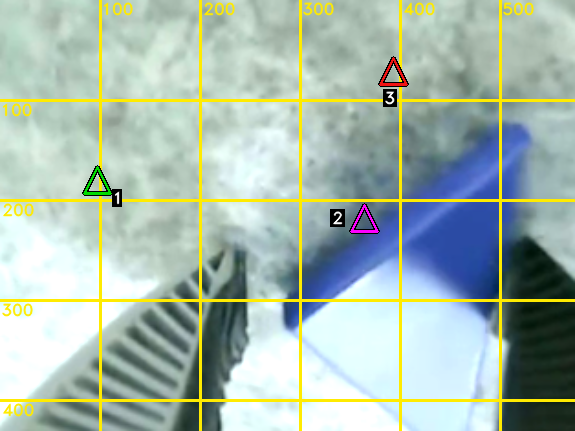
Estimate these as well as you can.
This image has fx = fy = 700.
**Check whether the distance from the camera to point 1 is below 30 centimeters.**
yep

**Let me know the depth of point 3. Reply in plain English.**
The z-distance from the camera to point 3 is 11.3 centimeters.

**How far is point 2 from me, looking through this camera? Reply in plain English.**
The depth of point 2 is 12.8 centimeters.

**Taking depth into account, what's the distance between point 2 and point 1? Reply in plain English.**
The 3D distance between point 2 and point 1 comes to 4.8 centimeters.

